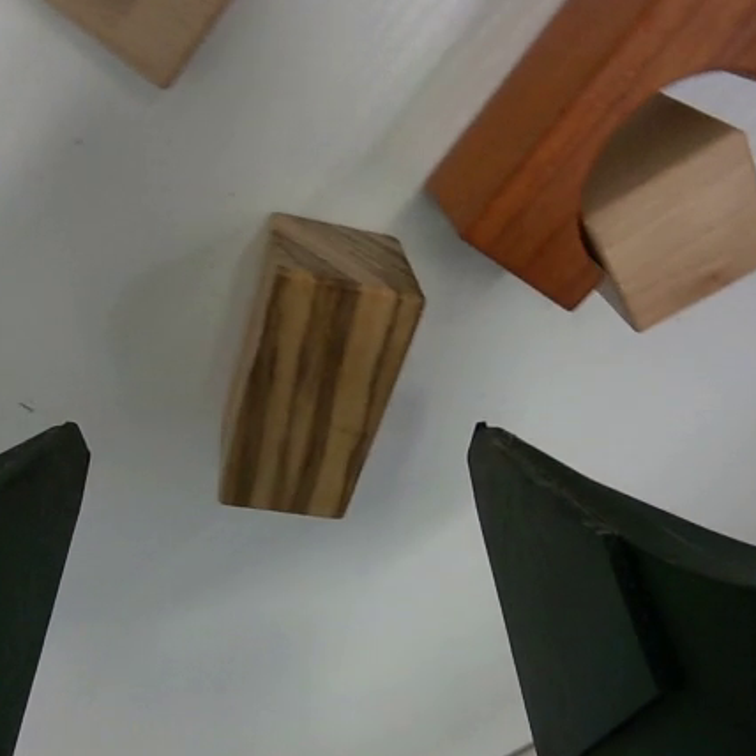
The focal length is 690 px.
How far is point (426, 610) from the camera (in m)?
0.23
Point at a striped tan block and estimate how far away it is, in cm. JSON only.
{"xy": [320, 366], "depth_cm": 13.7}
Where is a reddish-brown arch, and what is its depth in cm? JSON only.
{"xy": [626, 106], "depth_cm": 11.4}
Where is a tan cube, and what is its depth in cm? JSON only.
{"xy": [679, 214], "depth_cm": 12.4}
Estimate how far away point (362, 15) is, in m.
0.13
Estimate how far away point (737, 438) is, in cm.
19.5
